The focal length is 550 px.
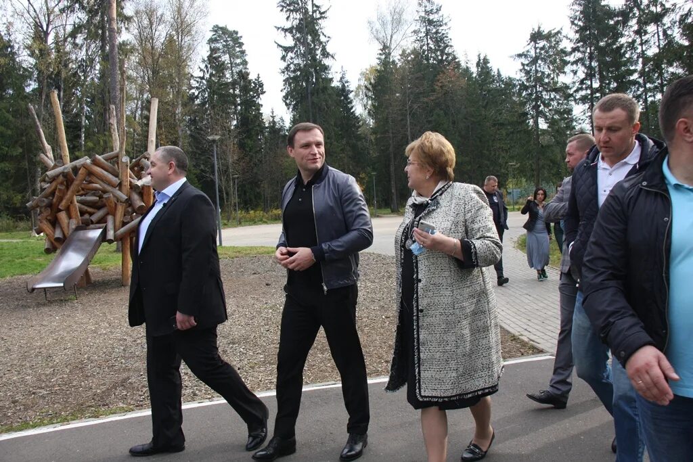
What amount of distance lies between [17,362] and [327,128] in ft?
140

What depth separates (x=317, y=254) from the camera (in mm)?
3316

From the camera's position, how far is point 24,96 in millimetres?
41719

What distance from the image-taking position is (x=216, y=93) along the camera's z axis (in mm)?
54625

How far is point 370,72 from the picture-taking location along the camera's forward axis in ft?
198

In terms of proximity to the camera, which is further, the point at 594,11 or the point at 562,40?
the point at 562,40

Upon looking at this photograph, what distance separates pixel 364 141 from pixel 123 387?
5477 centimetres

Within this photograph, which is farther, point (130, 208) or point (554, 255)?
point (554, 255)

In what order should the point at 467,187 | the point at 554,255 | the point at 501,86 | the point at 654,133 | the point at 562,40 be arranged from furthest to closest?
the point at 501,86, the point at 562,40, the point at 654,133, the point at 554,255, the point at 467,187

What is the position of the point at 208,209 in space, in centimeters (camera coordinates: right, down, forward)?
(-89, -14, 355)

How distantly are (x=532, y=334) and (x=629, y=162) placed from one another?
12.2ft

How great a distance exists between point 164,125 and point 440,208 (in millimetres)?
46084

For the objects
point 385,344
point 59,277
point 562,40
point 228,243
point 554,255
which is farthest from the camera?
point 562,40

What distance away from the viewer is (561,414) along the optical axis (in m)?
3.96

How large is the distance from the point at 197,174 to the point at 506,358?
1989 inches

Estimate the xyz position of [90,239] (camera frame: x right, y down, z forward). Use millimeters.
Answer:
(-5054, 160, 10836)

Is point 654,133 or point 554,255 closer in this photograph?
point 554,255

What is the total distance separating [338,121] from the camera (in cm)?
5325

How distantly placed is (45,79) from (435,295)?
42166mm

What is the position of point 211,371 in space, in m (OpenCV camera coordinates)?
(-0.87, 0.90, 3.54)

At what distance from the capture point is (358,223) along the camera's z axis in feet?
11.5

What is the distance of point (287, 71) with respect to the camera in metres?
47.4

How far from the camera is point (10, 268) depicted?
51.0 ft
